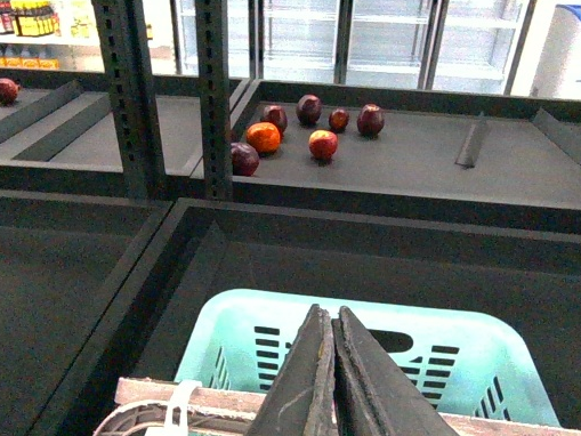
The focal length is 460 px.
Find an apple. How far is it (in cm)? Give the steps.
Location: (324, 142)
Edge pixels: (323, 130), (323, 160)
Span in the image = 160 − 130 = 30 px
Physical span ≈ 7.9 cm
Distance from the camera = focal length × physical span ÷ span in the image = 460 × 7.9 ÷ 30 = 121.1 cm
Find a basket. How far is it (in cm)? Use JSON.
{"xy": [466, 360], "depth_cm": 43.1}
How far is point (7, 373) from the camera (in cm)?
59.8
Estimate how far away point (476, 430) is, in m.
0.192
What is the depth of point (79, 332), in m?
0.568
